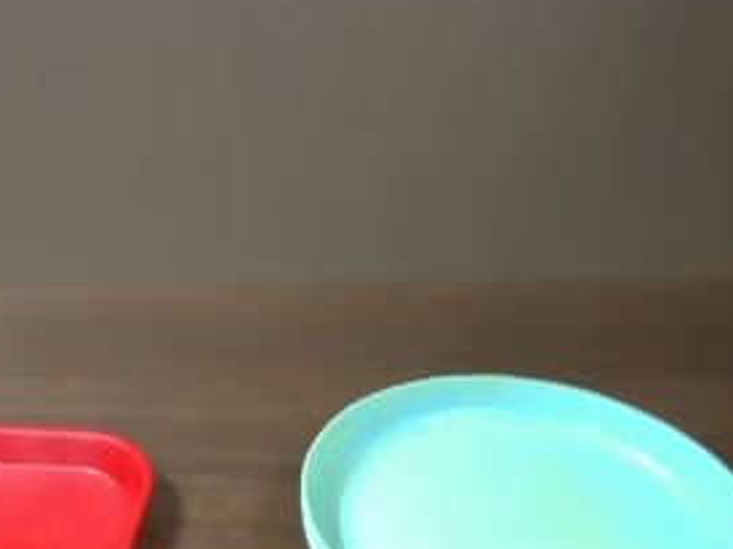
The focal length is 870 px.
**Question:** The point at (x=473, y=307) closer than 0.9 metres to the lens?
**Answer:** yes

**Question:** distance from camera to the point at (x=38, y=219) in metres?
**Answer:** 0.602 metres

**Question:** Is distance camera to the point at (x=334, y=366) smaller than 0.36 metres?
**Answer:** no

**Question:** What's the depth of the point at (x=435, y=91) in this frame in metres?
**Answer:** 0.586 metres

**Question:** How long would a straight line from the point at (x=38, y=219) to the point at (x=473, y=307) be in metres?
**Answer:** 0.313 metres

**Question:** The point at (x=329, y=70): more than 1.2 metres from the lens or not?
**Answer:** no

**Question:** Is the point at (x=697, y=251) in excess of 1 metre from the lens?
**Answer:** no

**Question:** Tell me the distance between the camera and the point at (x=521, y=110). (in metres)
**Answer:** 0.595 metres

